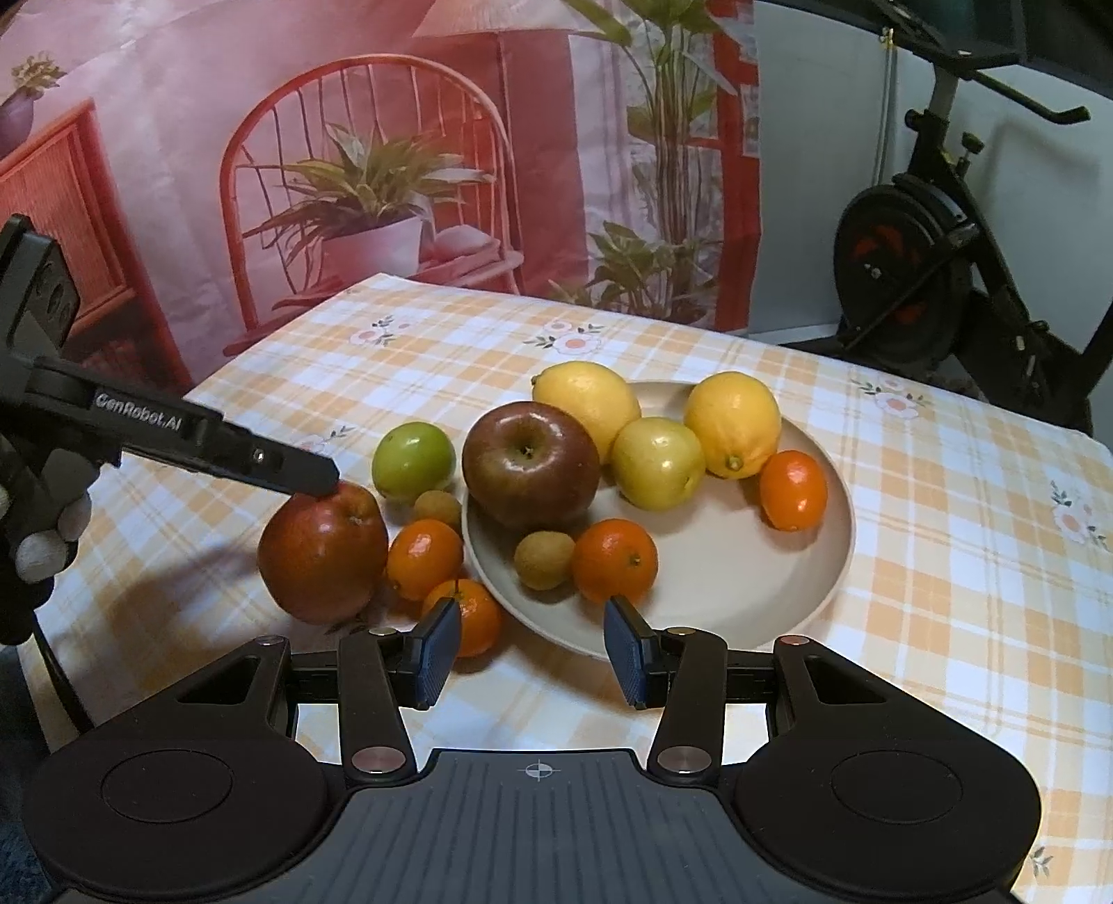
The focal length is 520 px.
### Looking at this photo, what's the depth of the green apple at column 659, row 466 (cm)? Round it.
24 cm, roughly.

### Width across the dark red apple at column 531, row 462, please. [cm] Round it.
My estimate is 6 cm.

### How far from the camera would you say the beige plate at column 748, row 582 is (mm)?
226 mm, roughly.

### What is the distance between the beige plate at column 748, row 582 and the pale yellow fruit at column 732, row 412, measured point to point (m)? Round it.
Approximately 0.08 m.

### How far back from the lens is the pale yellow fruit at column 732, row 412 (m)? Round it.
I'd say 0.25 m.

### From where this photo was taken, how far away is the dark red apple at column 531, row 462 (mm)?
Approximately 226 mm.

